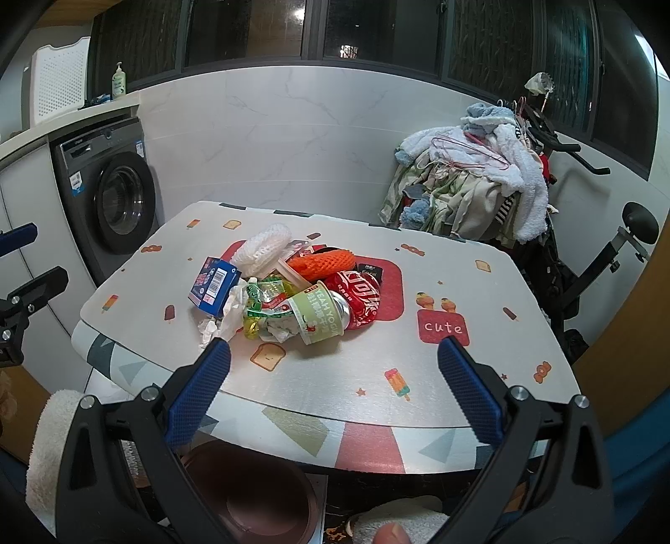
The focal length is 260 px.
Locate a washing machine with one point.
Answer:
[111, 188]

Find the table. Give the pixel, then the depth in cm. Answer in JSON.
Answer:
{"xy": [412, 355], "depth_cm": 36.1}

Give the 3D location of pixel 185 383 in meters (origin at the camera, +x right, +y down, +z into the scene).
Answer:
(-0.053, 0.041, 0.073)

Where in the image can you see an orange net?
[322,262]

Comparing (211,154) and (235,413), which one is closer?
(235,413)

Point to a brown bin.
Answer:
[247,494]

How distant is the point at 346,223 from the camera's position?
686mm

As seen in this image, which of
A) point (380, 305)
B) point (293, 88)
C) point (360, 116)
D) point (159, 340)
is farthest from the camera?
point (360, 116)

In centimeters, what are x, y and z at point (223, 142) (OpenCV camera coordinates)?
(-56.0, -62.8, 109.6)

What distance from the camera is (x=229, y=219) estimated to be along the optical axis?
0.659 m

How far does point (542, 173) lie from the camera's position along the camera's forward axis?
0.720 meters

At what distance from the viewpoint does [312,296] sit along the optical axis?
1.118 feet

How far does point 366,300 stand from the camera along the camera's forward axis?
16.12 inches

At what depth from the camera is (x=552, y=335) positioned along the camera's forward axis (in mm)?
388

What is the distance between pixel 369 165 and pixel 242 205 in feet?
2.332

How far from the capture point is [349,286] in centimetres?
42.1

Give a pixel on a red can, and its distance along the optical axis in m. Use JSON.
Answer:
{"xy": [360, 293], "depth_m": 0.413}

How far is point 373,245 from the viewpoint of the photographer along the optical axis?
602mm

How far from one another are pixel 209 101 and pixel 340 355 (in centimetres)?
126.6

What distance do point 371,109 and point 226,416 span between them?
4.260ft

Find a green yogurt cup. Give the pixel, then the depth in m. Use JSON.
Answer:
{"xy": [320, 312], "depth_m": 0.330}

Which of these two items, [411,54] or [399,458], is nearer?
[399,458]

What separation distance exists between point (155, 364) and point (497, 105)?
1531 mm
